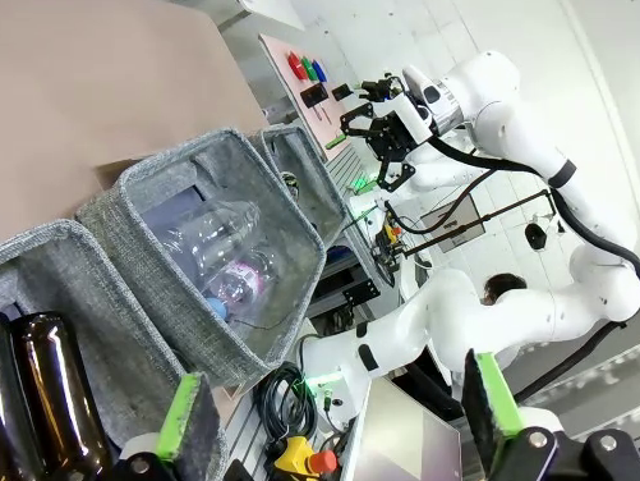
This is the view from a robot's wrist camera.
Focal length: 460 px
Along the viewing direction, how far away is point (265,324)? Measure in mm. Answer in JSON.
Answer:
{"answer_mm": 534}
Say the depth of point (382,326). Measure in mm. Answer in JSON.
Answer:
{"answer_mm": 912}
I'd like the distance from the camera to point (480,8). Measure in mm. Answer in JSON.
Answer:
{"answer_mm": 3229}
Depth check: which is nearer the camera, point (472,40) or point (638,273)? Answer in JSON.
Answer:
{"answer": "point (638,273)"}
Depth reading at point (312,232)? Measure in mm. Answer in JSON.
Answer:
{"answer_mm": 638}
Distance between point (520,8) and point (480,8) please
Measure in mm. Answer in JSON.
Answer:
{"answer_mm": 334}
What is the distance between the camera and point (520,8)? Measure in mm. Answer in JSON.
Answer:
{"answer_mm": 3163}
